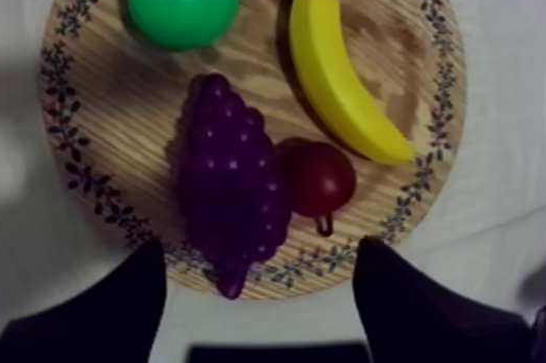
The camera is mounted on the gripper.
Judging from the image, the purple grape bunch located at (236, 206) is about 11 centimeters long.
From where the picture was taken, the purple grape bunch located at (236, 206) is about 23 centimeters away.
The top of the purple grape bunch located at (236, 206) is 5 centimeters above the table.
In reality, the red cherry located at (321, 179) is 5 centimeters wide.
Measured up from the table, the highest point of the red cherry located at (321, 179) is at 5 centimeters.
